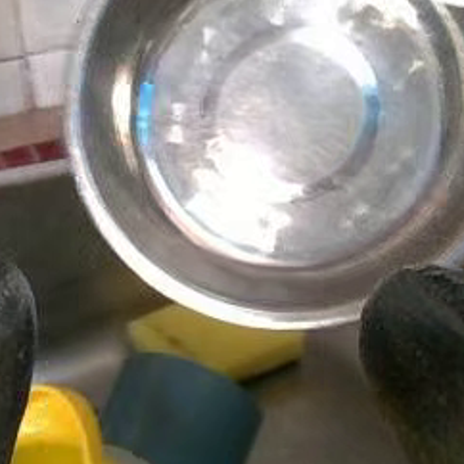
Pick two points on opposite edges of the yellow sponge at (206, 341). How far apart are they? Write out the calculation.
Physical size ≈ 10.7 cm
Edge pixels: (130, 325), (293, 361)
Apparent size = √((293 − 130)² + (361 − 325)²) = 167 px
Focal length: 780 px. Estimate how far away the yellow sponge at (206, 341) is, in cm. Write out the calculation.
Distance from the camera = focal length × physical size / apparent size = 780 × 10.7 / 167 = 50.0 cm
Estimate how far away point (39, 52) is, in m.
0.507
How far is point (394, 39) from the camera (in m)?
0.254
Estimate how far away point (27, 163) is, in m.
0.446
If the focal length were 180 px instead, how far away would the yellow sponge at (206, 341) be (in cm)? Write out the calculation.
Distance from the camera = focal length × physical size / apparent size = 180 × 10.7 / 167 = 11.5 cm
